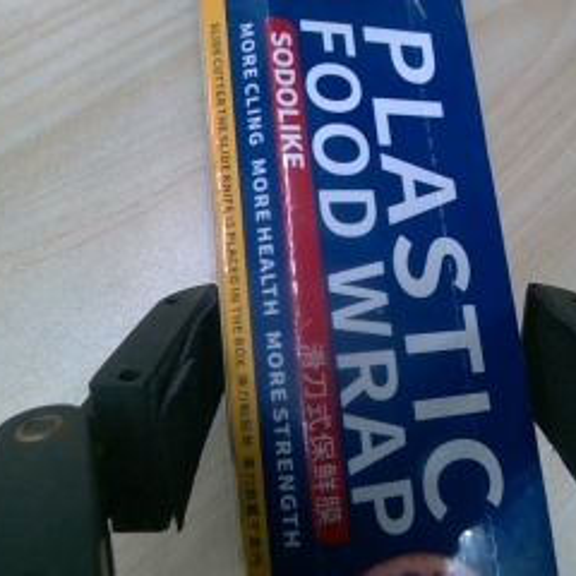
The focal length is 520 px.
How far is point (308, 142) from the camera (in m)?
0.084
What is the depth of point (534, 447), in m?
0.074
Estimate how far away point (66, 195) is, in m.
0.132
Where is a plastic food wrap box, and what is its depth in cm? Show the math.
Location: (387, 466)
Opposite edges: (222, 302), (506, 274)
Apparent size = √((506 − 222)² + (302 − 274)²) = 285 px
True size ≈ 4.1 cm
Distance = focal length × true size ÷ apparent size = 520 × 4.1 ÷ 285 = 7.5 cm
